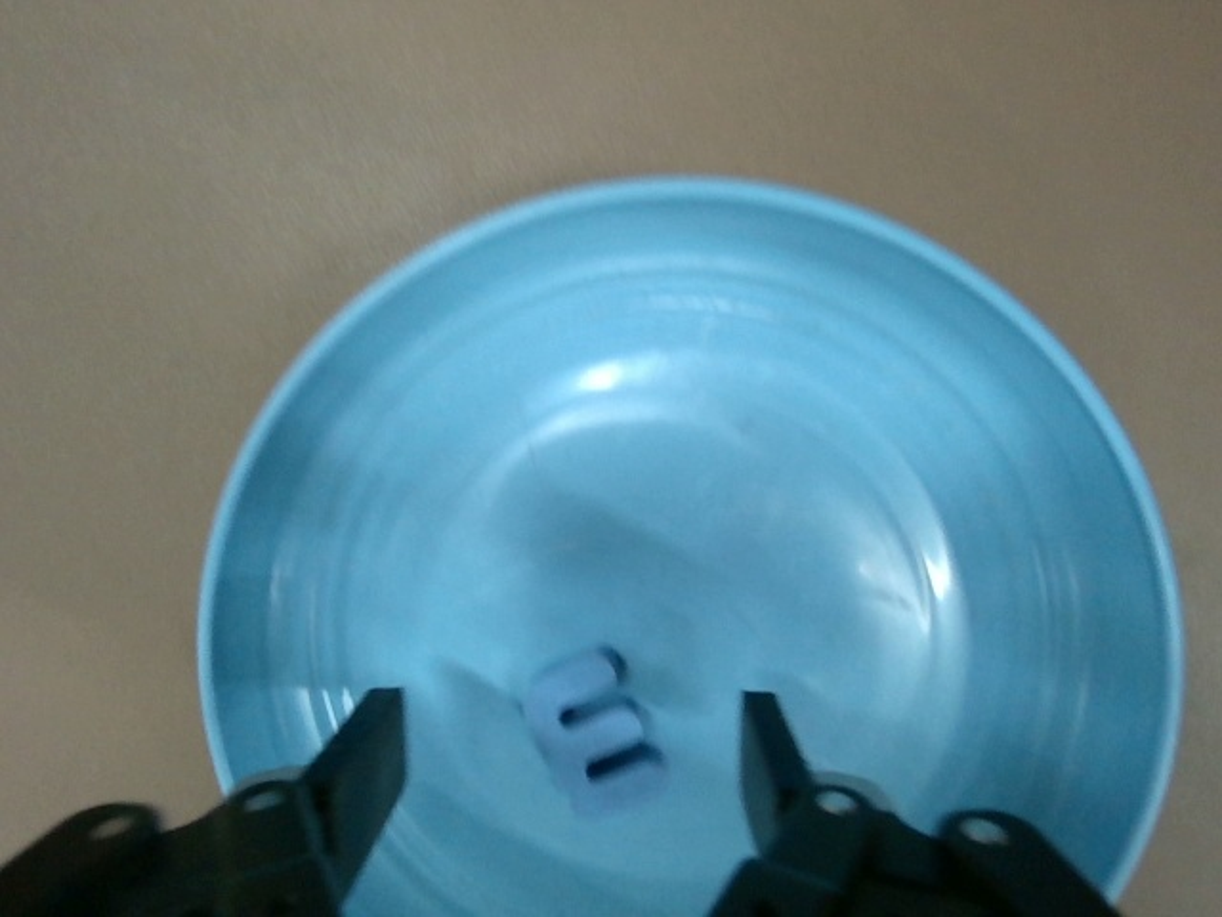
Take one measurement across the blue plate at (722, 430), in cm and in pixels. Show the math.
True span ~ 18.8 cm
Opposite edges: (209, 558), (1166, 535)
Span in pixels = sqrt((1166 - 209)**2 + (558 - 535)**2) = 957 px
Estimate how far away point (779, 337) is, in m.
0.154
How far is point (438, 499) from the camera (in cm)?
16.6
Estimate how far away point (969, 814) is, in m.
0.105
